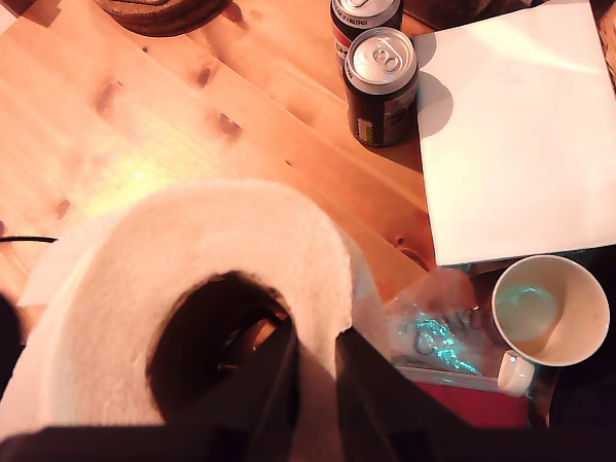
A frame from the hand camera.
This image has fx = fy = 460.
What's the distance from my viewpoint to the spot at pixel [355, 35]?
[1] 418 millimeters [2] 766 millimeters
[1] 418 millimeters
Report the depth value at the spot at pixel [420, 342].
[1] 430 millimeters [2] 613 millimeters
[1] 430 millimeters
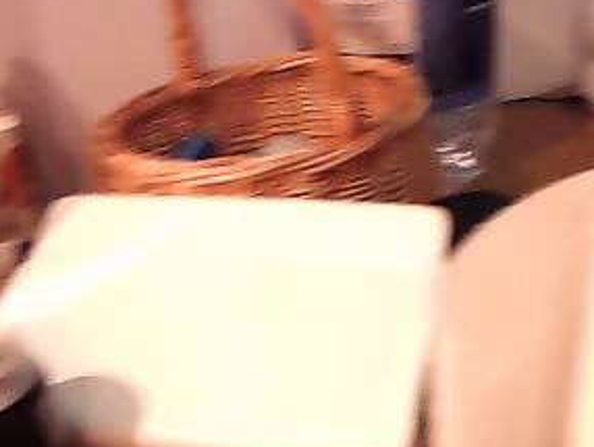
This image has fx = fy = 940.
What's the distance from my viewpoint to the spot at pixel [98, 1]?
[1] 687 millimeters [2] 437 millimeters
[1] 687 millimeters
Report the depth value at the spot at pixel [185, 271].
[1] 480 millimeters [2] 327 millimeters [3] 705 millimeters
[1] 480 millimeters
